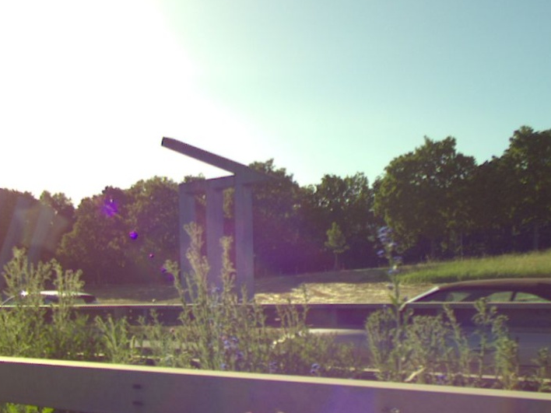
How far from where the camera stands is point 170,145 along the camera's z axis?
65.3 meters

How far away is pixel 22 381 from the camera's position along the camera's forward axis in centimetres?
542

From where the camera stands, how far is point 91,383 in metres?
5.29

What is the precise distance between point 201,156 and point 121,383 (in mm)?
58104

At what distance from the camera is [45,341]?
5542 mm

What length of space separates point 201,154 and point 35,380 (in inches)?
2285

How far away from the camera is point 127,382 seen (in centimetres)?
537

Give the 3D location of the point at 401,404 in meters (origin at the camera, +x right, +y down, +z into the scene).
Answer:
(0.68, 1.07, 4.32)

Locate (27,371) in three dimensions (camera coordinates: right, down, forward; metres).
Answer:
(-1.83, 1.17, 5.47)

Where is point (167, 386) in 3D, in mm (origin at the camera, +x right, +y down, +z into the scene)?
(-740, 1189, 5137)

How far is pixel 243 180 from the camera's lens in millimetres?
60384

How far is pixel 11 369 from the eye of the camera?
5305mm

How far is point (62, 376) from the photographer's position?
5.15 metres

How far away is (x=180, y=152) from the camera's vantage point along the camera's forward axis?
64713 millimetres

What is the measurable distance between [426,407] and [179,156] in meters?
61.3
